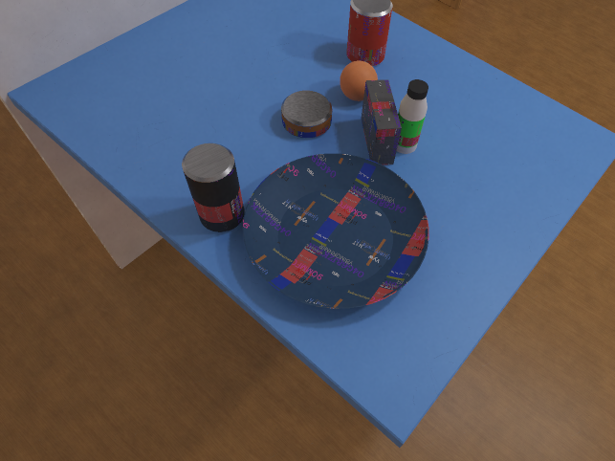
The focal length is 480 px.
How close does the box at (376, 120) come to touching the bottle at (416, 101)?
6 millimetres
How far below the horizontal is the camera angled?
57 deg
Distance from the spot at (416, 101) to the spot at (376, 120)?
65 millimetres
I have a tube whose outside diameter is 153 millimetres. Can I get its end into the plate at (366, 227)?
yes
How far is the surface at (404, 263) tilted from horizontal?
31 deg
